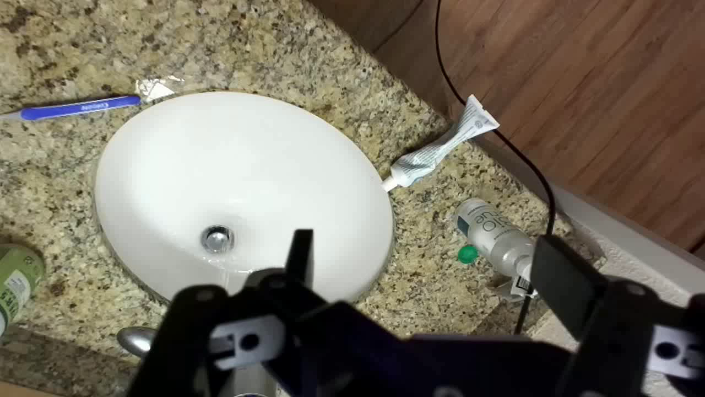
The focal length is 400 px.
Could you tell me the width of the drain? 43 mm.
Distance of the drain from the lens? 551 mm.
